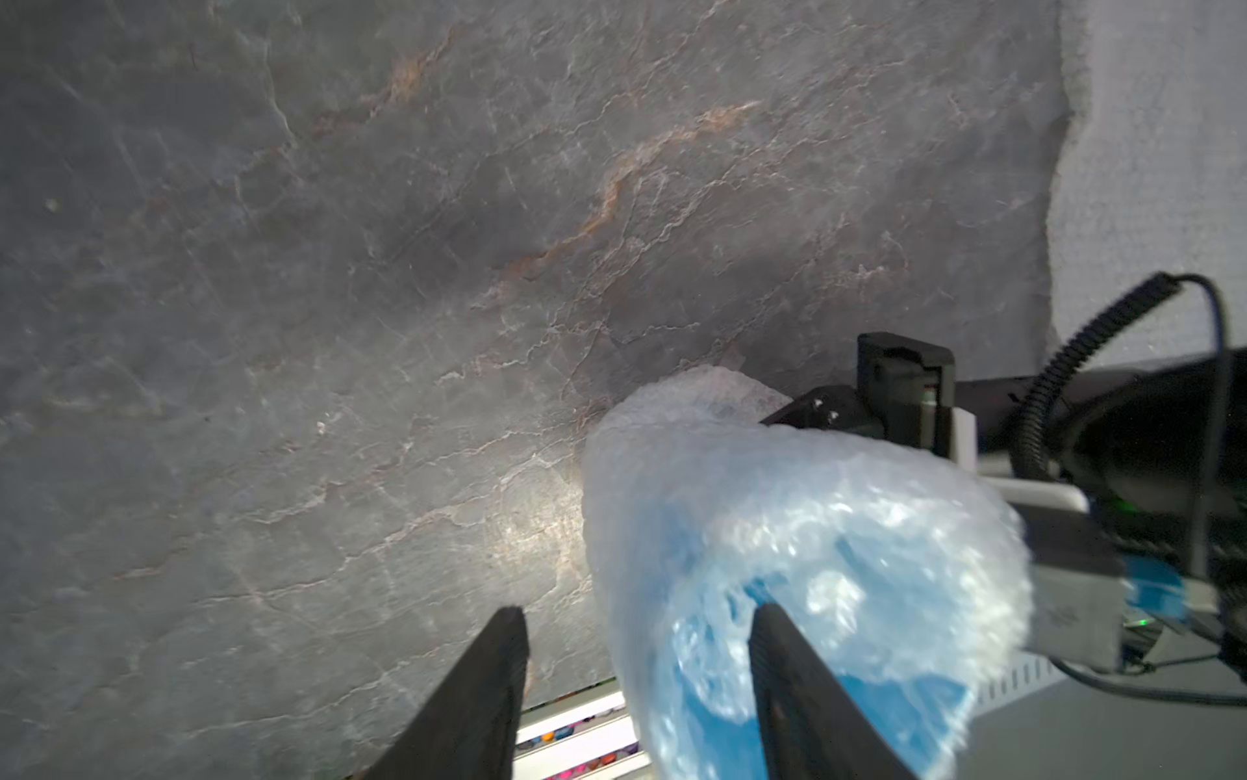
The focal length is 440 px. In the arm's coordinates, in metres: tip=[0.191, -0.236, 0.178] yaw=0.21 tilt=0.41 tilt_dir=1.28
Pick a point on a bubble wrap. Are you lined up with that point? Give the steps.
Bubble wrap: at (738, 513)
Where the gripper would land: (623, 612)
Error right in the picture ~ 0.025 m
Error up in the picture ~ 0.024 m
Picture right, in the arm's axes = (cos(yaw), sin(yaw)) = (cos(0.21), sin(0.21)) = (0.978, 0.208)
Picture up, in the arm's axes = (-sin(yaw), cos(yaw)) = (-0.208, 0.978)
Move = error right * picture right + error up * picture up = 0.025 * (0.978, 0.208) + 0.024 * (-0.208, 0.978) = (0.019, 0.029) m
Target = tip + move = (0.191, -0.236) + (0.019, 0.029) = (0.210, -0.207) m
Distance to move = sqrt(0.019**2 + 0.029**2) = 0.035 m
Lined up (within 0.02 m)? 0.035 >= 0.02, so no
